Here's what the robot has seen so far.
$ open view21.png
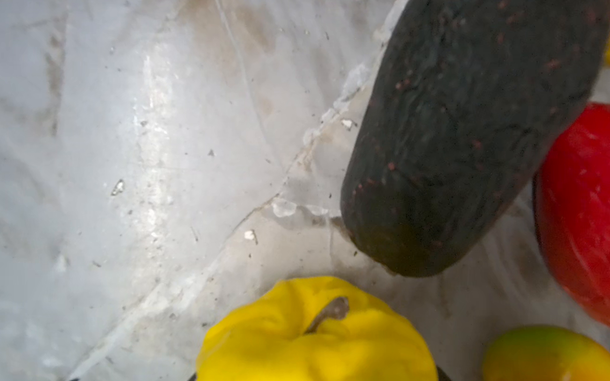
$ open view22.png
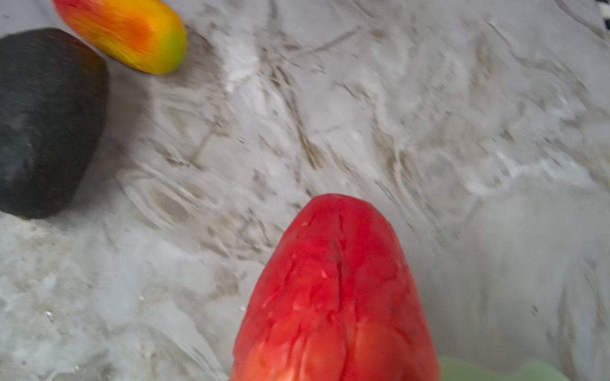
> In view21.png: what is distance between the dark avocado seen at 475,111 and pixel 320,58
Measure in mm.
59 mm
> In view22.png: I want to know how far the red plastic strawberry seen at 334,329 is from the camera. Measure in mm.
62 mm
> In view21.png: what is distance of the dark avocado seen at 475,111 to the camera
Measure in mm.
68 mm
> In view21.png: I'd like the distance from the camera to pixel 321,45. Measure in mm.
109 mm
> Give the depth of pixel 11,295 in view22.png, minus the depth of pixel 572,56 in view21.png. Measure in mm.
104 mm
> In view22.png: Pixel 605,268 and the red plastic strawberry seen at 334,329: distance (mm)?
330 mm
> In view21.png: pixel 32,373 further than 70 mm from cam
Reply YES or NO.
YES
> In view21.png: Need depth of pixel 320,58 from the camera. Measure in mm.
109 mm
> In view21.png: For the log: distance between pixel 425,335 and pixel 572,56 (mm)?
95 mm
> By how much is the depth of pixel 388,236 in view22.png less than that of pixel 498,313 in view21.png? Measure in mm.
29 mm
